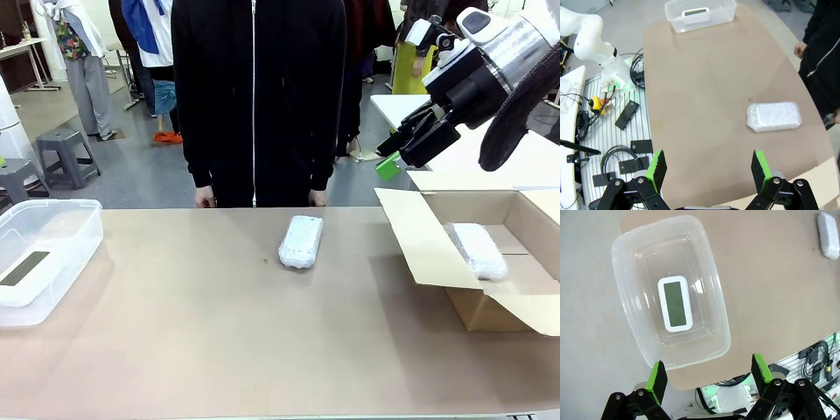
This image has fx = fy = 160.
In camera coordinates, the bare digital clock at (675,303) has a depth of 38 cm.
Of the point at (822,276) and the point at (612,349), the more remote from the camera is the point at (612,349).
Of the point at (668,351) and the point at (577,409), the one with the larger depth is the point at (577,409).
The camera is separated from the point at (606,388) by 142 cm.
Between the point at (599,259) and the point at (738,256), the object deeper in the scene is the point at (599,259).
